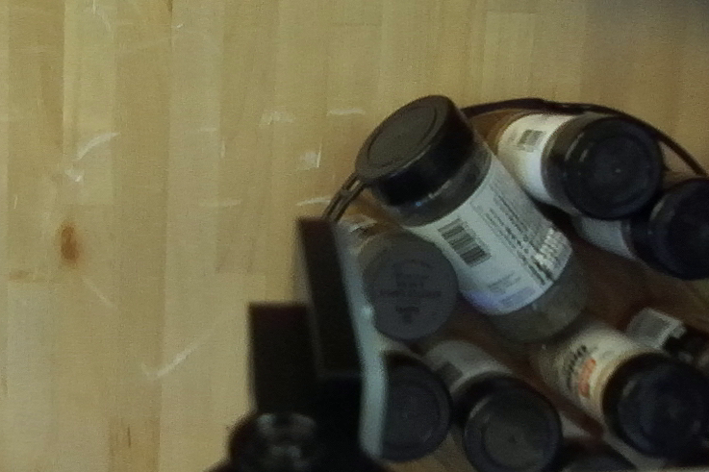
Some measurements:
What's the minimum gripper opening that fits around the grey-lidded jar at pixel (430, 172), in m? 0.046
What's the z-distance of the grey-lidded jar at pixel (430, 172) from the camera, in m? 0.448
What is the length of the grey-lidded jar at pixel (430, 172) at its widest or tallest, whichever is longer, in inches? 5.2
